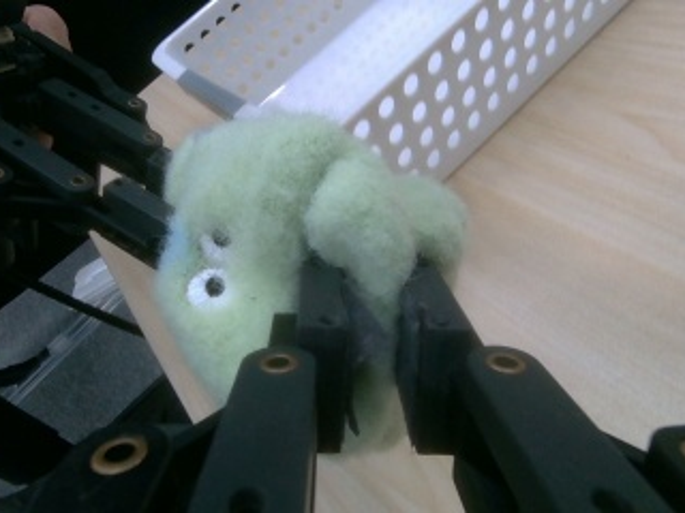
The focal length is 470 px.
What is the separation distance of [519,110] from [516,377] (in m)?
0.232

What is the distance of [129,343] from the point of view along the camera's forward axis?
1271 millimetres

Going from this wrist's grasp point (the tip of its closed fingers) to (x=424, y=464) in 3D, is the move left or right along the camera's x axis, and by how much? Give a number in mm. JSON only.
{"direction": "right", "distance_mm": 28}

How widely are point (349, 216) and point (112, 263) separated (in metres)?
0.313

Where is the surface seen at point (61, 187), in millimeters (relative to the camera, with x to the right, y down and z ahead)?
(-88, -22, 140)

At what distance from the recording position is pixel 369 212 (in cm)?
8.6

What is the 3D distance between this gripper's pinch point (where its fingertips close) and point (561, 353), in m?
0.113

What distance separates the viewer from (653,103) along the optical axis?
231 millimetres

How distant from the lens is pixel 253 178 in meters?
0.090

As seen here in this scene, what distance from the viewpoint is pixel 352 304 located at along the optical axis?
89 millimetres

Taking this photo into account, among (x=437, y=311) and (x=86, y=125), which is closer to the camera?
(x=437, y=311)

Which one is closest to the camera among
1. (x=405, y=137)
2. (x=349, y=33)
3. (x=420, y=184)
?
(x=420, y=184)

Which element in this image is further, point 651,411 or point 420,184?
point 651,411

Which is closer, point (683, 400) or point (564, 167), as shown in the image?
point (683, 400)

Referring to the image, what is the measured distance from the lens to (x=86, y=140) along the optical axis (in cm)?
18.5

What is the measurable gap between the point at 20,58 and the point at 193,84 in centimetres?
10.4

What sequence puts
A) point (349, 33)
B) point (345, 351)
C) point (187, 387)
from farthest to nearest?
point (349, 33)
point (187, 387)
point (345, 351)

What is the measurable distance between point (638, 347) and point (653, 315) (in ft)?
0.047

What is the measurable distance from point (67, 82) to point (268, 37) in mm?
209

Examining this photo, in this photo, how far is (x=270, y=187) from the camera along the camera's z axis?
8.9cm

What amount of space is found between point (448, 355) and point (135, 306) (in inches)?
10.93

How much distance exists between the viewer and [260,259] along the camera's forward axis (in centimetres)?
9.2

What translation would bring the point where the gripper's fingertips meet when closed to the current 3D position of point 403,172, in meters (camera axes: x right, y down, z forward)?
(0.026, -0.047, 0.114)

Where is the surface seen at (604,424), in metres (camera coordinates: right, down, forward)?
(0.091, 0.059, 0.166)

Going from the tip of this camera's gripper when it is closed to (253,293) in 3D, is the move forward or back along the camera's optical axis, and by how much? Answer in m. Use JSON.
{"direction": "back", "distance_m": 0.020}

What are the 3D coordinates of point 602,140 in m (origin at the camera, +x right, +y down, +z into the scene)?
(0.126, -0.057, 0.231)

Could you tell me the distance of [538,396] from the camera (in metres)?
0.062
